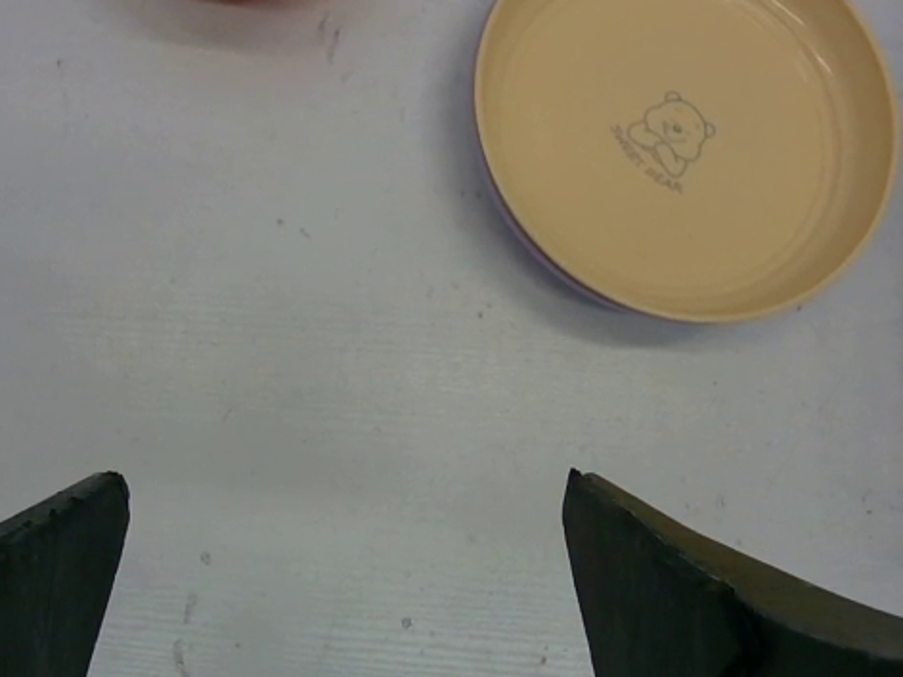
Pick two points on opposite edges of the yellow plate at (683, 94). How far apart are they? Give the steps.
True size ≈ 19.6 cm
Edges: (479, 130), (898, 130)
Size in pixels = 898 - 479 = 419 px
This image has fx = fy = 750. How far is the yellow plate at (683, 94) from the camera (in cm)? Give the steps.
Distance = focal length * true size / size in pixels = 750 * 19.6 / 419 = 35.1 cm
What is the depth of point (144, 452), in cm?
32.5
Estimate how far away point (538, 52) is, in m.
0.353
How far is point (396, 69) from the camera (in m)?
0.357
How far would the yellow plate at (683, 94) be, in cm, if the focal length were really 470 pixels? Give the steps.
Distance = focal length * true size / size in pixels = 470 * 19.6 / 419 = 22.0 cm
